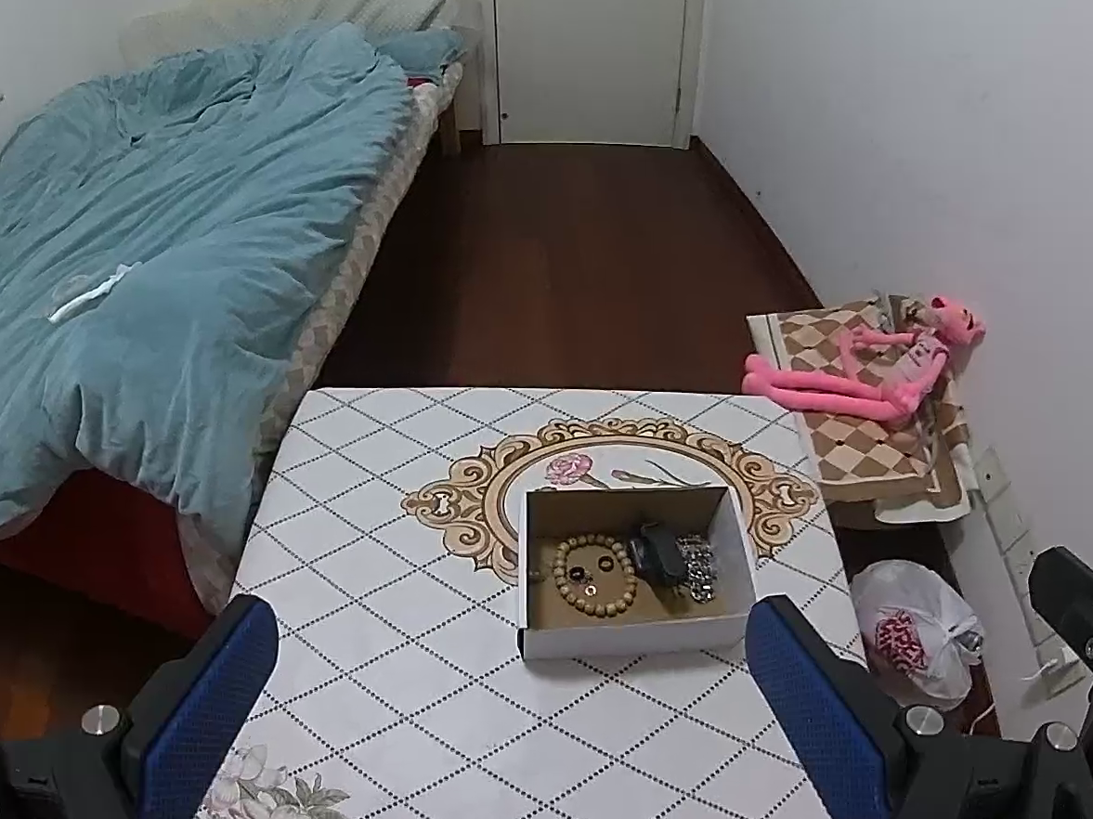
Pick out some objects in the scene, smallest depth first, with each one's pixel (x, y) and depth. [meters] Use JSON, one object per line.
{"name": "white cardboard box", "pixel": [549, 628], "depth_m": 0.451}
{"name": "white plastic bag", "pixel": [922, 640], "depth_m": 0.646}
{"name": "pink plush toy", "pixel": [944, 325], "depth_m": 0.766}
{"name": "brown checkered cushion", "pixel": [857, 459], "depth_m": 0.837}

